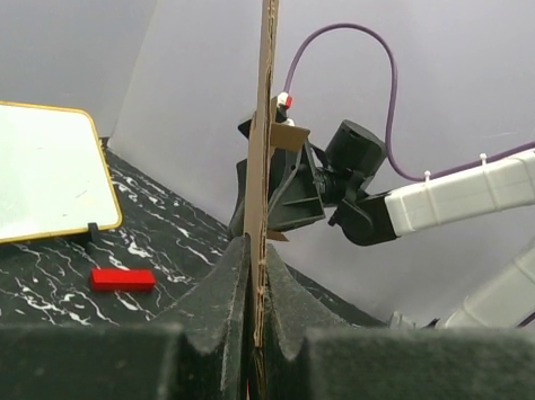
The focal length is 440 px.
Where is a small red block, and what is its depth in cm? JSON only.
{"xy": [103, 278], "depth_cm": 59.6}
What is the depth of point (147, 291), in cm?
63.2
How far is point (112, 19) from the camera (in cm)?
86.2
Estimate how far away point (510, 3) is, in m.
0.686
